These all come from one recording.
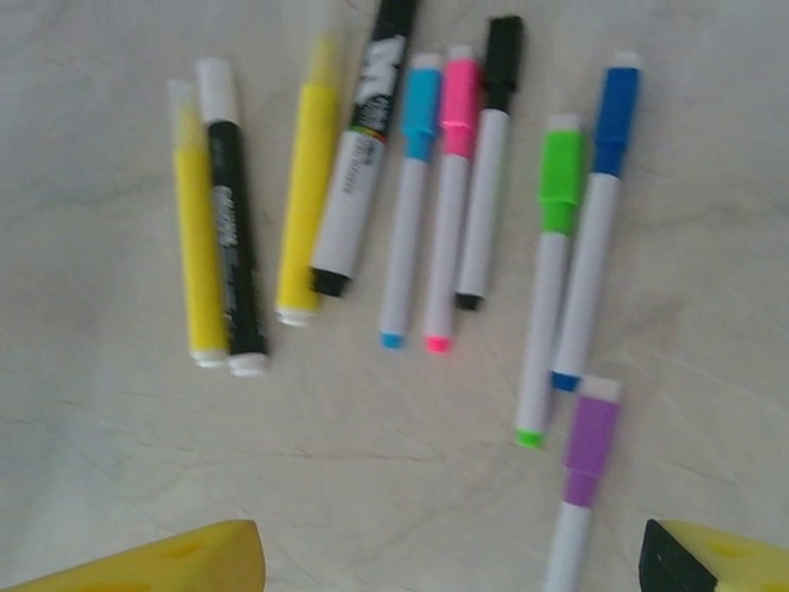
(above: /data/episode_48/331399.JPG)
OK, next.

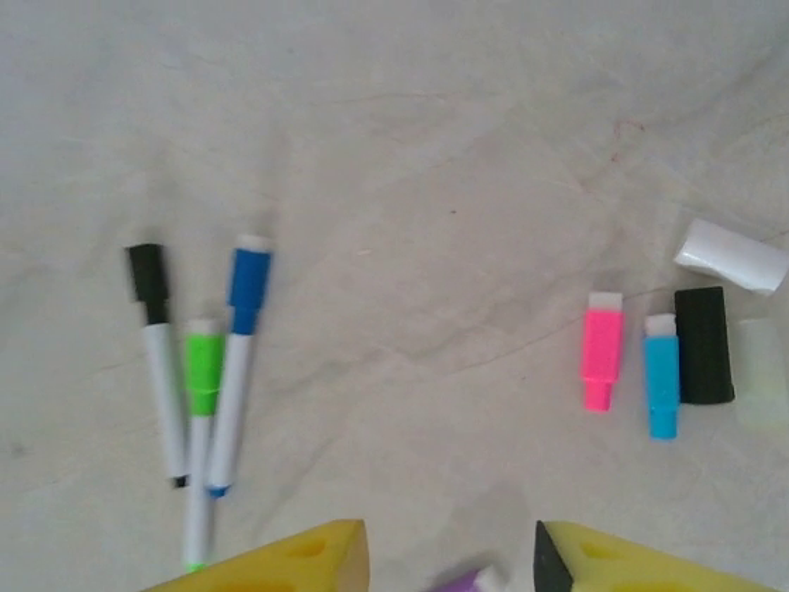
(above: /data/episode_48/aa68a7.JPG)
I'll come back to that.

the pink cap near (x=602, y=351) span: 4 cm
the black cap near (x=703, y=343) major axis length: 4 cm
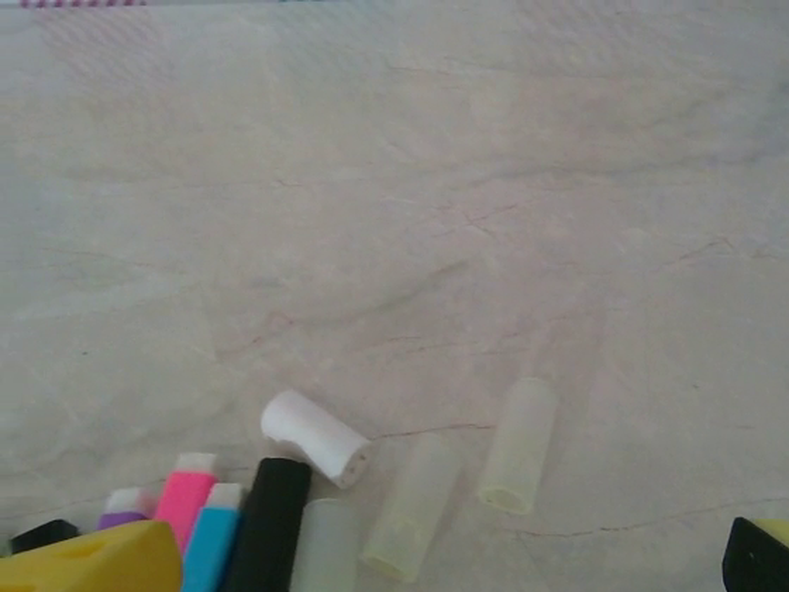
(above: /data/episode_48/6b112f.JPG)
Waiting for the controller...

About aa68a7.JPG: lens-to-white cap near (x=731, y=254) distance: 17 cm
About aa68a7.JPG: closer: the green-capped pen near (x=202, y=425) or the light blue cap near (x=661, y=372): The light blue cap
